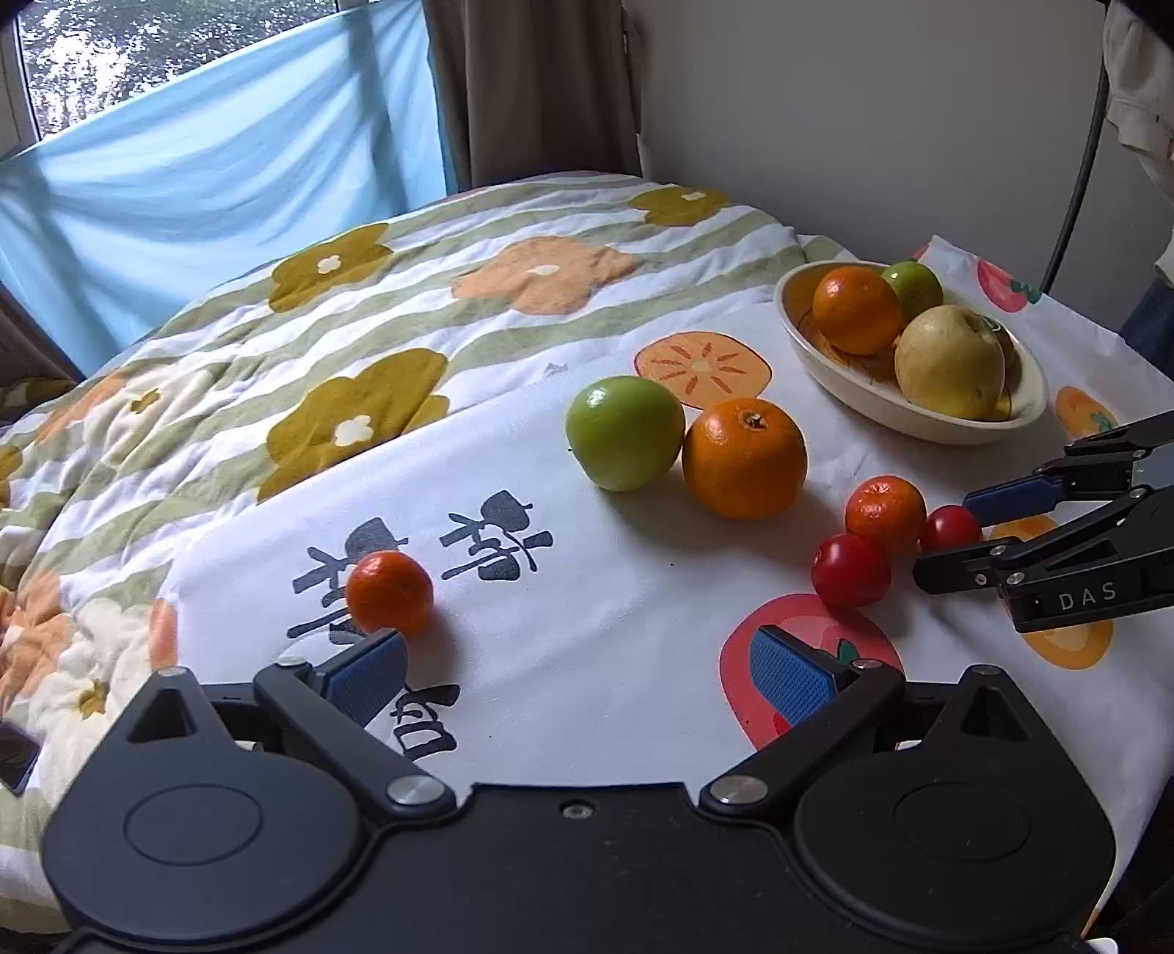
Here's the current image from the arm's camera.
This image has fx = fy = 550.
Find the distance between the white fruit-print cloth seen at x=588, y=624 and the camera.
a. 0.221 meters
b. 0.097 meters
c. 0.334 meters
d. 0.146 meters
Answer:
a.
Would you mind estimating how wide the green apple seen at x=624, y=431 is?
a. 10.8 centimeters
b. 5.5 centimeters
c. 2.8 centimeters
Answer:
b.
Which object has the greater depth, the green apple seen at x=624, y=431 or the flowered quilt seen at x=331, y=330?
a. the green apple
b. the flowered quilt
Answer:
b.
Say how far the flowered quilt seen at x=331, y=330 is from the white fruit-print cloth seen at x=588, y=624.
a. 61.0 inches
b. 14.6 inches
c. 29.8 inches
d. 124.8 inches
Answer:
c.
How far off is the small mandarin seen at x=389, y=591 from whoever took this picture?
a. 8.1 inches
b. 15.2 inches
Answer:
a.
